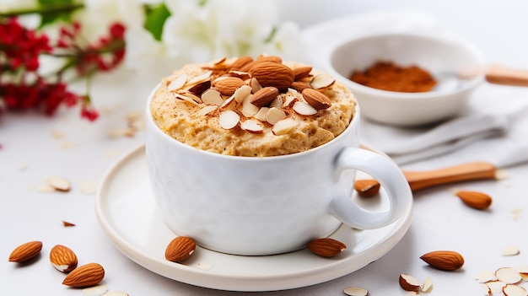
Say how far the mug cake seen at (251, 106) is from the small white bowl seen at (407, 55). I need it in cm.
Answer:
26cm.
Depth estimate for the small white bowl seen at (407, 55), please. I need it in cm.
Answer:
70cm.
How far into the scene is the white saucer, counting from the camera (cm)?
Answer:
46cm.
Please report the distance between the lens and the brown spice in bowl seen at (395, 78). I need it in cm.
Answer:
67cm.
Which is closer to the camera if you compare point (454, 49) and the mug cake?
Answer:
The mug cake.
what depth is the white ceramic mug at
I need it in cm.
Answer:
45cm.
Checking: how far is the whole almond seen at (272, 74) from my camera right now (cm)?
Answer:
48cm.
